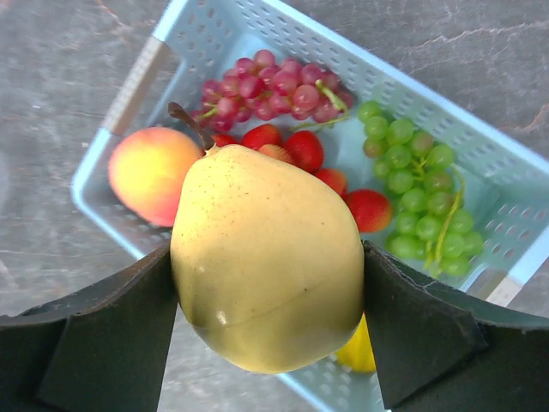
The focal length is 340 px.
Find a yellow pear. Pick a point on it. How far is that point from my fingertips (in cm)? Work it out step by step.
Where the fingertips would meet: pixel (270, 245), depth ≈ 14.9 cm
Yellow pear: pixel (266, 249), depth ≈ 10.3 cm
Ahead = object depth - fingertip depth = 10.3 - 14.9 = -4.6 cm
Right of the fingertips ≈ -0.1 cm
Down from the fingertips ≈ -0.4 cm
Distance = √(ahead² + right² + down²) = √((-4.6)² + (-0.1)² + (-0.4)²) = 4.6 cm
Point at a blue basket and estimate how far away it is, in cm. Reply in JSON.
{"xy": [515, 172], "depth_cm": 21.5}
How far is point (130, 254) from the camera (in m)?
0.355
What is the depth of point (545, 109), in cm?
26.0
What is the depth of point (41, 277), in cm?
38.4
